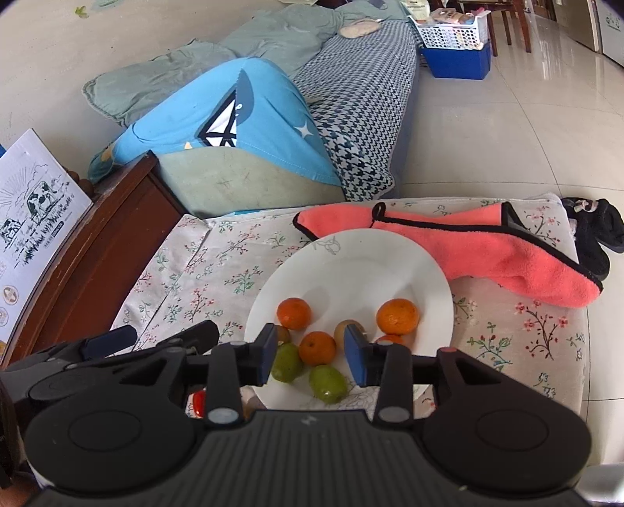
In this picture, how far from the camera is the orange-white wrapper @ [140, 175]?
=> I don't see the orange-white wrapper anywhere in the frame.
what is distance of the spot at [460, 165] to the camera
=> About 0.801 m from the camera.
How far off is the red-pink towel @ [499, 249] from whoever took this picture?
=> Roughly 0.203 m.
Is a floral cloth visible?
=> yep
What's the distance from my viewpoint to the spot at [306, 321]?
=> 0.269 m, roughly.
Which is nearer in depth, the white plate @ [351, 261] or the spot at [415, 87]?
=> That would be the white plate @ [351, 261].
